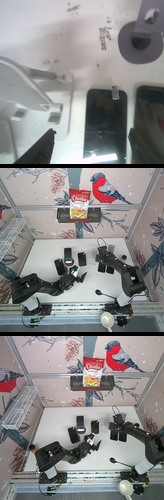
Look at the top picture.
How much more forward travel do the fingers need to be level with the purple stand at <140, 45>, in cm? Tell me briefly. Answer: Roughly 11.8 centimetres ahead of the tips.
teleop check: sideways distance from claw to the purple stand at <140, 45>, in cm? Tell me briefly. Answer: For the purple stand at <140, 45>: 9.2 centimetres to the right.
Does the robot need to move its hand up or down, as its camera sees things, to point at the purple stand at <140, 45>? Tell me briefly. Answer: Up.
